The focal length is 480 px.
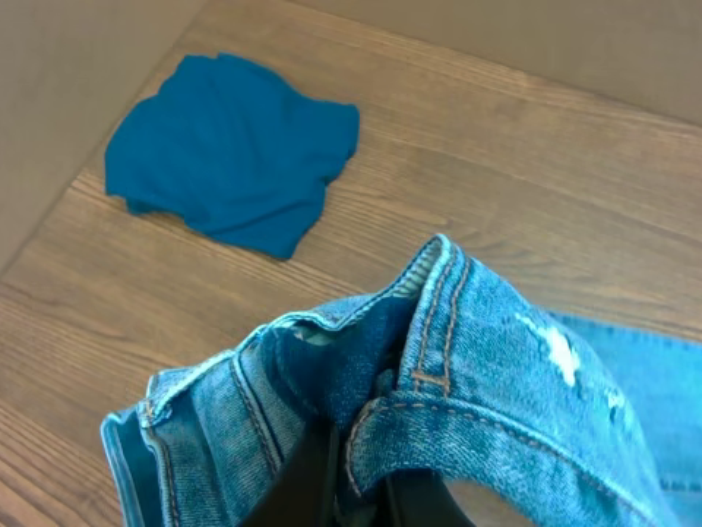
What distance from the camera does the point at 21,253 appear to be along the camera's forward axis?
0.595 m

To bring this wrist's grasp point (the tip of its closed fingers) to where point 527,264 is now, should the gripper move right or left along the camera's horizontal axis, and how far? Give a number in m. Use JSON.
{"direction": "right", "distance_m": 0.203}

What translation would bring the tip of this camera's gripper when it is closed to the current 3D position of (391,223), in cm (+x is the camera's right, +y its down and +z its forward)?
(4.8, -8.3, 48.1)

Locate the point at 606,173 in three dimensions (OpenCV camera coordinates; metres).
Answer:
(0.317, -0.112, 0.579)

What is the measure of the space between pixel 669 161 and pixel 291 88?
1.583 ft

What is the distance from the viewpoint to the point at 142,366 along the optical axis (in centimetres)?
53.3

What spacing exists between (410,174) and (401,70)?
6.62 inches

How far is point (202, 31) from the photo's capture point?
713mm

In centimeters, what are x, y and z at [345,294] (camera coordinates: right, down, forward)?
(-0.6, 3.6, 54.7)

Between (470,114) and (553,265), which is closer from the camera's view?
(553,265)

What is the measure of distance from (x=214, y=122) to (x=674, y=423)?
0.596 metres

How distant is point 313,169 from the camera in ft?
1.860

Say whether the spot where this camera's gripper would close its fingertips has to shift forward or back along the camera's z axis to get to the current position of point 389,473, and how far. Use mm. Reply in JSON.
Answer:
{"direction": "back", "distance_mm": 28}

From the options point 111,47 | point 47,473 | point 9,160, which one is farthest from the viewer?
point 111,47

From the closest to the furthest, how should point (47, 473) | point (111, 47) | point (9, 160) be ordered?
point (47, 473) < point (9, 160) < point (111, 47)

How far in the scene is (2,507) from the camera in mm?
489

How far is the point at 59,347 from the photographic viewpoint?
547 millimetres

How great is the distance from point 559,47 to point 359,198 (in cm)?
31.6

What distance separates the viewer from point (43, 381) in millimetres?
534

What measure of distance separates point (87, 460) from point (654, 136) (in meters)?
0.765

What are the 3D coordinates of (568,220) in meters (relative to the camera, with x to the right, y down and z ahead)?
(0.260, -0.052, 0.561)

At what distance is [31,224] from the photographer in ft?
1.987

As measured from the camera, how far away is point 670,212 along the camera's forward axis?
55.5 centimetres

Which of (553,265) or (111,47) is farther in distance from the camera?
(111,47)

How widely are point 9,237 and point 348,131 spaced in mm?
436

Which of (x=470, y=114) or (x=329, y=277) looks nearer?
(x=329, y=277)

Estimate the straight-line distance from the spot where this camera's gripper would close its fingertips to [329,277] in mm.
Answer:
462
